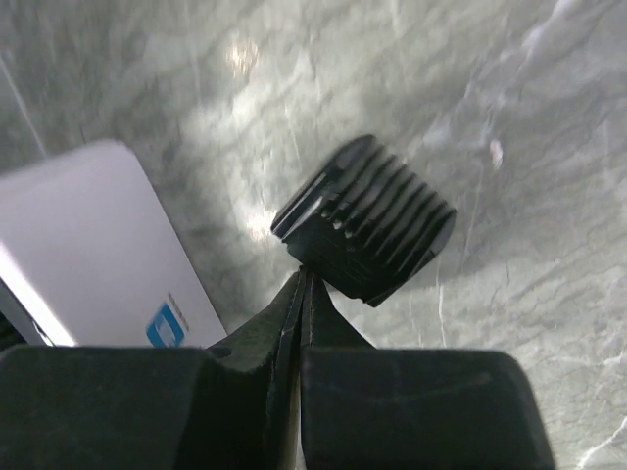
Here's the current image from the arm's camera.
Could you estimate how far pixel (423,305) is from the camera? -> 15.2 cm.
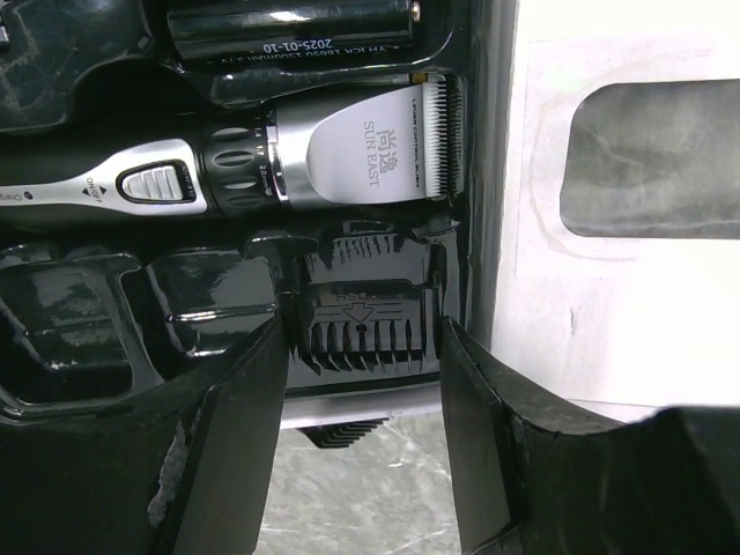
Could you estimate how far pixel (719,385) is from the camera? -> 16.3 cm.
